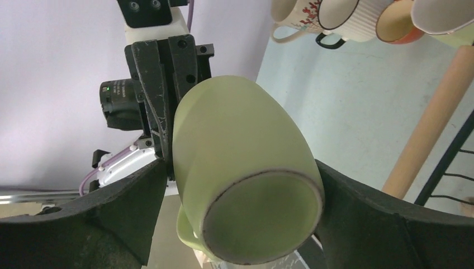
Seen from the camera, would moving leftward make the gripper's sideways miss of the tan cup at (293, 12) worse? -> yes
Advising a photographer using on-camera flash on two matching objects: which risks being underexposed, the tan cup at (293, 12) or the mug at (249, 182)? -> the tan cup
